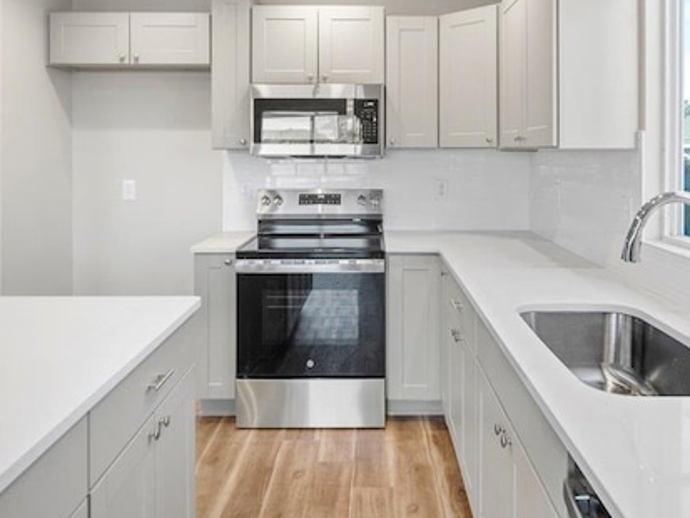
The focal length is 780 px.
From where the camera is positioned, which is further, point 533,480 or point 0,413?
point 533,480

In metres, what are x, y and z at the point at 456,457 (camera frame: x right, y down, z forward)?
(0.49, 0.86, 3.34)

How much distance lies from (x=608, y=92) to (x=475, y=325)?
991mm

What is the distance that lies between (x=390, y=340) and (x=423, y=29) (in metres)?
1.71

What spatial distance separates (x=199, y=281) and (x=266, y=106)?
1009mm

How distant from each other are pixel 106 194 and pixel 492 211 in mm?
2359

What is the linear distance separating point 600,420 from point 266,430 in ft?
9.40

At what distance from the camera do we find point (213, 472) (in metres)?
3.39

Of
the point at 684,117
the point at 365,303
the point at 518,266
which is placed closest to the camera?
the point at 684,117

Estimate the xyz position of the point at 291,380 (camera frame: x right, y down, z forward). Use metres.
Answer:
(-0.27, 0.61, 3.93)

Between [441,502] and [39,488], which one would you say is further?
[441,502]

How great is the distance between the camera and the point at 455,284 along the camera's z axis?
3.32 metres

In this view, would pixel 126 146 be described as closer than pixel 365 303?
No

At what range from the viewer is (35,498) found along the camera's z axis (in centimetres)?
123

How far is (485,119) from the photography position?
4.13 m

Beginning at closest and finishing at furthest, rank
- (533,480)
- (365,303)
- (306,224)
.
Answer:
1. (533,480)
2. (365,303)
3. (306,224)

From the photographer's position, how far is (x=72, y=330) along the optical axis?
1968mm

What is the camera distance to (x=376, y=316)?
392cm

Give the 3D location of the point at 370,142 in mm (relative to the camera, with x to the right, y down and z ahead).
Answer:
(139, -631, 4239)

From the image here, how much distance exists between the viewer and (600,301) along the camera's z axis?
2.30 meters

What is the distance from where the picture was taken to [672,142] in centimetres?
269

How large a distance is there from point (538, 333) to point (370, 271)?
1.71m

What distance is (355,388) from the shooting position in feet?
12.9
